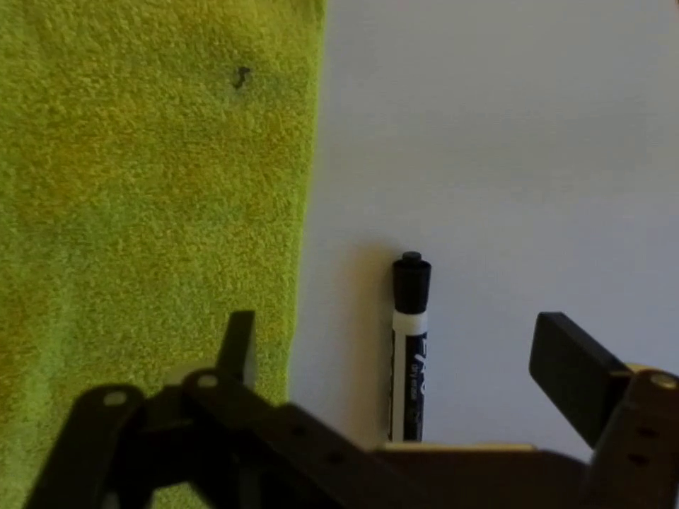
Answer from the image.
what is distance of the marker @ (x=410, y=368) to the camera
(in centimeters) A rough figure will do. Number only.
27

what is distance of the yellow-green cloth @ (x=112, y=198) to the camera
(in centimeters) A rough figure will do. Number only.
20

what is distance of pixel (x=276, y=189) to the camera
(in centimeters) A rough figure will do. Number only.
23

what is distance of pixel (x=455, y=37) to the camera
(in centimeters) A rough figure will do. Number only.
24

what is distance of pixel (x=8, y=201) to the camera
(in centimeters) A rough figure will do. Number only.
19

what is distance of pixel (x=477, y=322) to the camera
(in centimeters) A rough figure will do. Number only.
29

